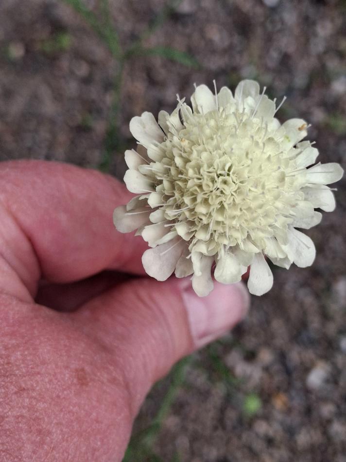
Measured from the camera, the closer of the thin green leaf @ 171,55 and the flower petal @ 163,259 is the flower petal.
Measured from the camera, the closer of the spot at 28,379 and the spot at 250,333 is the spot at 28,379.
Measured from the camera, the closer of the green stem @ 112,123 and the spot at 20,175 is the spot at 20,175.
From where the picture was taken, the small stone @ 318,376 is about 30.7 cm away.
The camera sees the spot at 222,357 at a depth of 31.1 cm.
